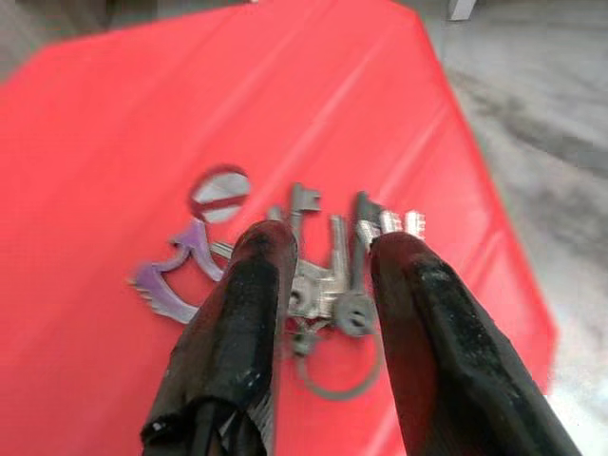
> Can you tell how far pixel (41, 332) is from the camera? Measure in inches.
Somewhere near 6.3 inches.
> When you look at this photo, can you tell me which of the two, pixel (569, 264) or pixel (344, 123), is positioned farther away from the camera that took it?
Probably pixel (569, 264).
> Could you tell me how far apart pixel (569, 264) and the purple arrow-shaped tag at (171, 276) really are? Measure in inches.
Close to 25.8 inches.
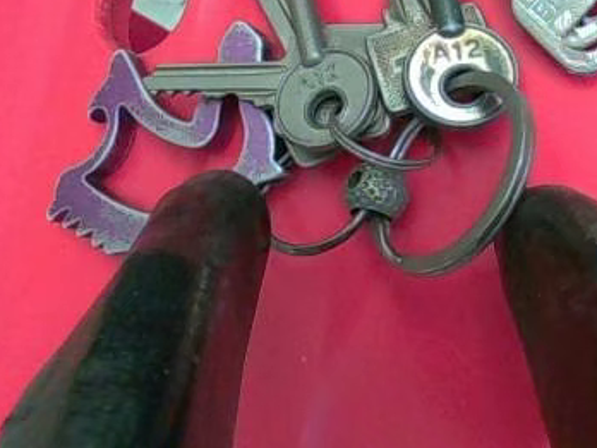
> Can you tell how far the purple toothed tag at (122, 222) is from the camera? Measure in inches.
Somewhere near 5.8 inches.
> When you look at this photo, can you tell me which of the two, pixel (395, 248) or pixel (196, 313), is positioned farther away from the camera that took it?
Probably pixel (395, 248).
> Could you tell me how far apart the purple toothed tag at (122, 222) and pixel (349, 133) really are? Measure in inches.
Close to 2.2 inches.
